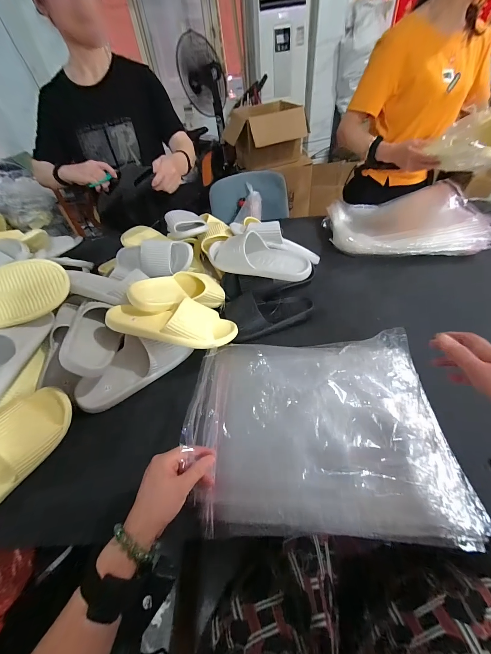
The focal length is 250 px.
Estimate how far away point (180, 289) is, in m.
0.576
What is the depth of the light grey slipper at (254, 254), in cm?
63.9
